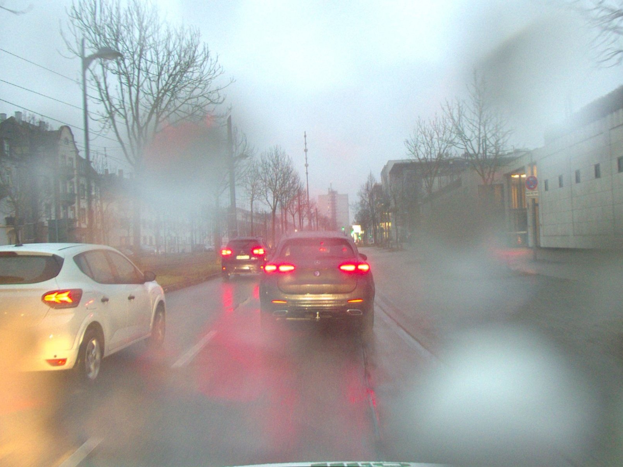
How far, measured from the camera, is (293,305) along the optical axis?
30.4 ft

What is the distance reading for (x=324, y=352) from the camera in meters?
9.20

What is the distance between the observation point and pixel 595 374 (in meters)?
6.35

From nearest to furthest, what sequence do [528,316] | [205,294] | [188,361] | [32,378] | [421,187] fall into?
[32,378], [188,361], [205,294], [528,316], [421,187]

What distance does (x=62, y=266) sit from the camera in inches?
249

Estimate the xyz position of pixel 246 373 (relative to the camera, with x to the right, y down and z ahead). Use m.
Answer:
(-0.94, 1.93, 9.13)

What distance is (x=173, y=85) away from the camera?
1923cm

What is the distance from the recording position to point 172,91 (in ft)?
68.4

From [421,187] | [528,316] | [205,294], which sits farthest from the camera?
[421,187]

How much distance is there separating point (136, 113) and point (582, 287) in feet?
44.4

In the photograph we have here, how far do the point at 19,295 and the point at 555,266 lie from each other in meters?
24.1

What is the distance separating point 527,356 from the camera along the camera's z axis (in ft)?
24.6

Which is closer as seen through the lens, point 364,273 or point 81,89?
point 364,273

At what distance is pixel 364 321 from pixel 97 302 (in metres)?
3.98

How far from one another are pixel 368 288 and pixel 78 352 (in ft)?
14.8

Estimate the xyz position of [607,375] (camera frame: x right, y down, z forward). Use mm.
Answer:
(2984, 1364, 6275)

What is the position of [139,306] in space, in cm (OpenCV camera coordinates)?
(-222, 89, 818)

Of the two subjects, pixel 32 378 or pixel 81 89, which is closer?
pixel 32 378

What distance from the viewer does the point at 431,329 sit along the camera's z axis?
9.69 m

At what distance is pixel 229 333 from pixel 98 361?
9.68 feet

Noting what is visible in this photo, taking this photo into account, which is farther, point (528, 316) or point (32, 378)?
point (528, 316)

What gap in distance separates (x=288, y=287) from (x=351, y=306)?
963mm

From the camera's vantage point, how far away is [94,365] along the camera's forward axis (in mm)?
6508
